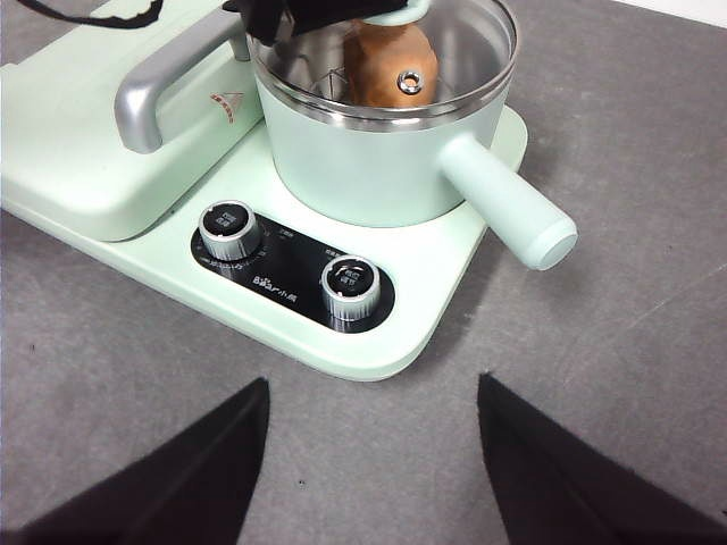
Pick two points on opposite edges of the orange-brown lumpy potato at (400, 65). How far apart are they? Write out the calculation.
Actual span: about 5.9 cm
Endpoints: (345, 68), (437, 64)
Apparent span = sqrt((437 - 345)^2 + (68 - 64)^2) = 92 px
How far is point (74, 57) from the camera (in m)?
0.374
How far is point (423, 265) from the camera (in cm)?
31.6
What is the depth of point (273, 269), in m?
0.309
